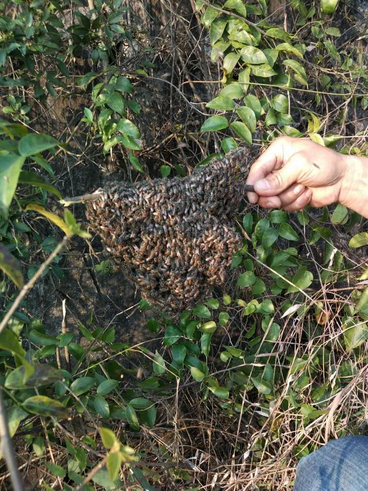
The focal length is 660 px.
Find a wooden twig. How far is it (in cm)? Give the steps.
Location: (64, 332)
Opposite edges: (64, 299), (68, 369)
Span in pixels = √((68 − 64)² + (369 − 299)²) = 70 px
Physical span ≈ 9.8 cm
Distance from the camera = focal length × physical span / span in pixels = 660 × 9.8 / 70 = 92.4 cm
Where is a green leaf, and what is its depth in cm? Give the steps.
Location: (34, 377)
Opposite edges: (5, 381), (61, 373)
Span in pixels = √((61 − 5)² + (381 − 373)²) = 57 px
Physical span ≈ 5.2 cm
Distance from the camera = focal length × physical span / span in pixels = 660 × 5.2 / 57 = 60.2 cm
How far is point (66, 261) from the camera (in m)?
1.05
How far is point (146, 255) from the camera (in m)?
0.73
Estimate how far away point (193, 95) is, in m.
1.03
